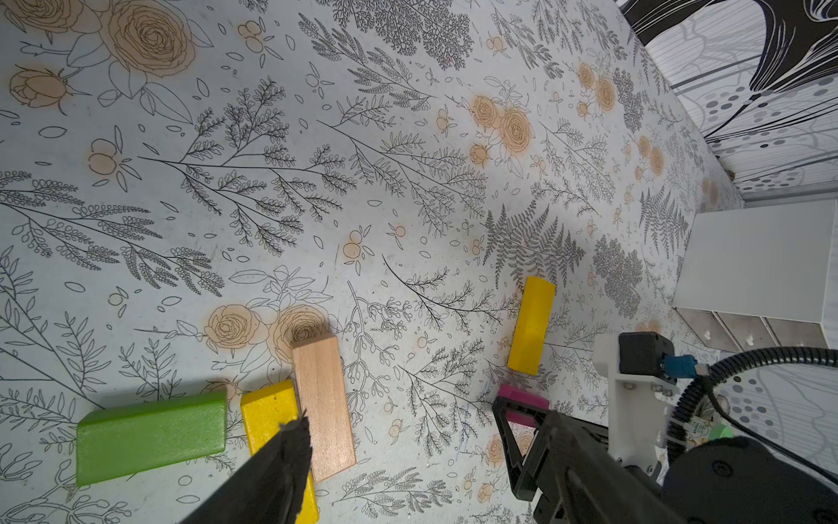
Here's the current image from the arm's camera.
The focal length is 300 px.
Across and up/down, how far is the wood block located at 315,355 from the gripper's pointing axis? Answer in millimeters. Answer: The alignment correction needed for the wood block located at 315,355 in gripper coordinates is 72 mm to the left and 53 mm down.
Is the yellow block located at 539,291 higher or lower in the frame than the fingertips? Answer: In the frame, the yellow block located at 539,291 appears higher than the fingertips.
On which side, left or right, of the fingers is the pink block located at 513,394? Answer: Right!
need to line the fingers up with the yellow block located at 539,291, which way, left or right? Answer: For the yellow block located at 539,291, it's right.
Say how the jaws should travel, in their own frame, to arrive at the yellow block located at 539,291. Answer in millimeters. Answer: In gripper coordinates, the offset from the fingertips to the yellow block located at 539,291 is 119 mm to the right, 72 mm down and 194 mm forward.
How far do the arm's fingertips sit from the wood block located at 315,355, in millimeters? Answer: Approximately 125 mm.
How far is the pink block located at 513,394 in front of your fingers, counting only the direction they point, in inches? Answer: It's 5.8 in.
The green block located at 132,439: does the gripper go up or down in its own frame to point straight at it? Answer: In gripper coordinates, the vertical direction toward the green block located at 132,439 is down.
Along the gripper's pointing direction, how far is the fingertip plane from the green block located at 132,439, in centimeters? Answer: That'd be 3.7 cm.
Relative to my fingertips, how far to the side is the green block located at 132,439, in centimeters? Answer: 15.3 cm to the left to line up with the green block located at 132,439.
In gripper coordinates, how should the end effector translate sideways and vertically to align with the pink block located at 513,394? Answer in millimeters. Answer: To center the pink block located at 513,394 on the tool axis, the gripper moves 91 mm to the right and 155 mm down.
